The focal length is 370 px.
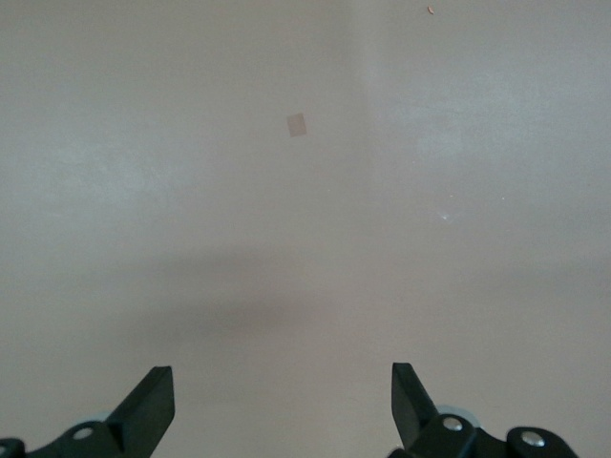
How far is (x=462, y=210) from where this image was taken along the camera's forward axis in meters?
0.518

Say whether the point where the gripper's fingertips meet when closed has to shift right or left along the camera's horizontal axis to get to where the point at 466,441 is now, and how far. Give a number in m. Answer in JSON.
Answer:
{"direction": "right", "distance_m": 0.052}

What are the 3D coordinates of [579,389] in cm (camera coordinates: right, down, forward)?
(40.2, 23.2, 54.3)

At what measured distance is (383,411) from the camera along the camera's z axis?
570 mm

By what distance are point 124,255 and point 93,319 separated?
0.120 metres

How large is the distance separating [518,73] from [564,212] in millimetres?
199

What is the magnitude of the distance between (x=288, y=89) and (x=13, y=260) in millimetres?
499

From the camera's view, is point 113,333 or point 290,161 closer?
point 290,161

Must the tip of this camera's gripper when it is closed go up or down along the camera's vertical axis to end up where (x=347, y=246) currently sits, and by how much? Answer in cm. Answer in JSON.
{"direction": "up", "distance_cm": 4.3}

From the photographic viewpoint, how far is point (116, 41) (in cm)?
51.4

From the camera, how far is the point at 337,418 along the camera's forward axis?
0.576 m

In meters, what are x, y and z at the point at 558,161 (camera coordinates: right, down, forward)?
(0.340, -0.097, 0.499)

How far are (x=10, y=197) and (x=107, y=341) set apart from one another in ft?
0.862

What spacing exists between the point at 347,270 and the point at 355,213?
0.084 m

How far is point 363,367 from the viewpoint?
1.842 feet

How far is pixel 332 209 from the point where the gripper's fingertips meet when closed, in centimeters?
38.0

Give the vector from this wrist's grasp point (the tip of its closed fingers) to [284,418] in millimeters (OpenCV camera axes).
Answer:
(-27, 231, 418)

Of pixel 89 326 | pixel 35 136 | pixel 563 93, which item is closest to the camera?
pixel 563 93

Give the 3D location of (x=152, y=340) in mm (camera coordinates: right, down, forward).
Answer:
(-245, 168, 578)

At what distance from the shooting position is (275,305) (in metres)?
0.556

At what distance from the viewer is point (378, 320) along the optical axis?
1.801 ft

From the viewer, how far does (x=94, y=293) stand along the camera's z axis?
0.572m

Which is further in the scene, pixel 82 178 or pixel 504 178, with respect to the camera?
pixel 82 178

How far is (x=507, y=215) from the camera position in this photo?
514mm

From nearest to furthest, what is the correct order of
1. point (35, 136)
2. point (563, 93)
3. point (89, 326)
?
1. point (563, 93)
2. point (35, 136)
3. point (89, 326)

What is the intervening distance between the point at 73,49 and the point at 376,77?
1.405 feet
